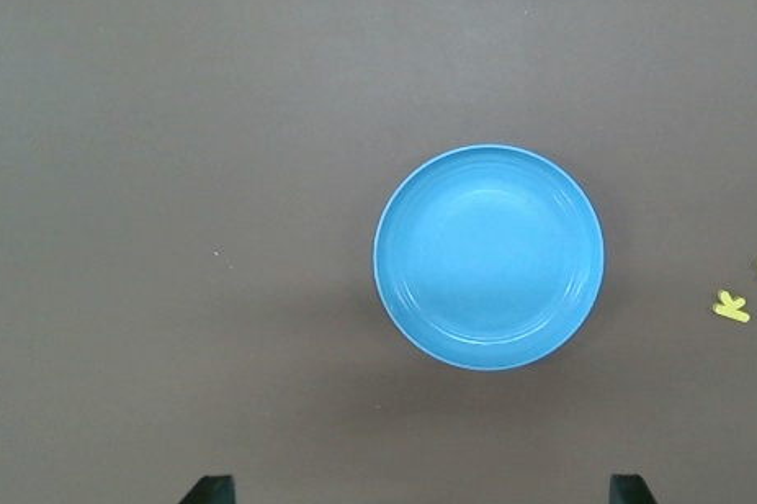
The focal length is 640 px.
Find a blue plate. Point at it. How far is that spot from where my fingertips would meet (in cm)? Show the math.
Where the fingertips would meet: pixel (424, 489), depth: about 16.4 cm
Blue plate: pixel (489, 246), depth: about 56.1 cm
Forward = object depth - fingertip depth = 56.1 - 16.4 = 39.7 cm
Right of the fingertips: about 3.3 cm
Down from the fingertips: about -6.5 cm
Distance = sqrt(forward^2 + right^2 + down^2) = sqrt(39.7^2 + 3.3^2 + (-6.5)^2) = 40.4 cm
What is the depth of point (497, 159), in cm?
54.1
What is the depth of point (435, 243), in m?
0.559
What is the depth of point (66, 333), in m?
0.575
